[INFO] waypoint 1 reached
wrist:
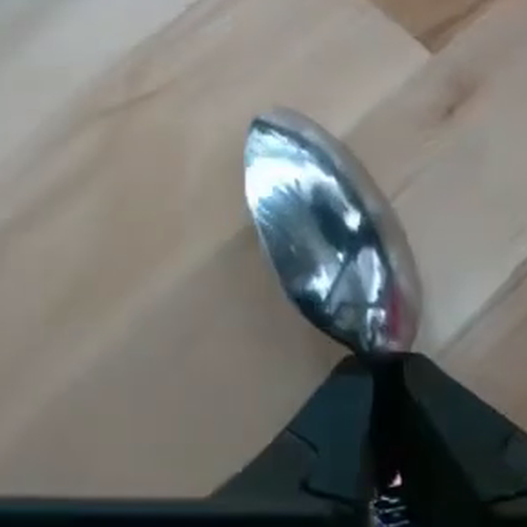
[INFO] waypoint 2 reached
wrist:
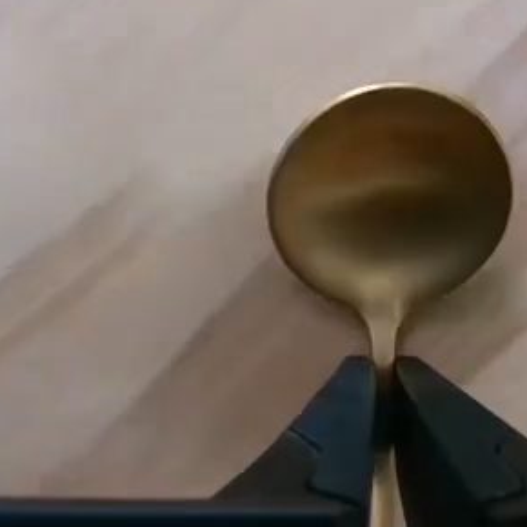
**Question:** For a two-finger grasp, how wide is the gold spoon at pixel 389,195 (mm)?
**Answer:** 39 mm

